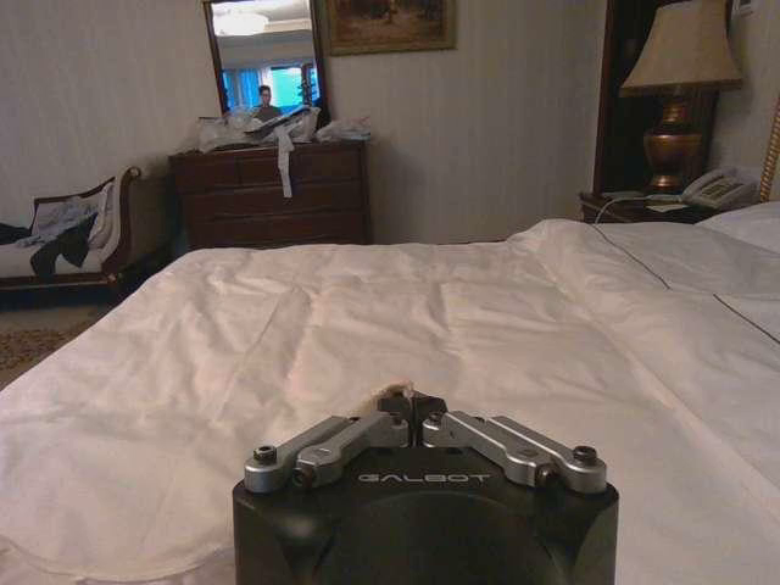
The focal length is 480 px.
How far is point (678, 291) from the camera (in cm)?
83.5
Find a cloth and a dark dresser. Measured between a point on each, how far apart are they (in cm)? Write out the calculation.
Cloth: pixel (624, 340), depth ≈ 77.6 cm
Dark dresser: pixel (234, 204), depth ≈ 293.1 cm
Difference in the image plane ≈ 145.4 cm
Depth difference = 293.1 − 77.6 = 215.5 cm
Straight-line distance = √(difference in the image plane² + depth difference²) = √(145.4² + 215.5²) = 260.0 cm
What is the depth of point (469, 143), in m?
3.30
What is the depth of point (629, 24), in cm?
290.3
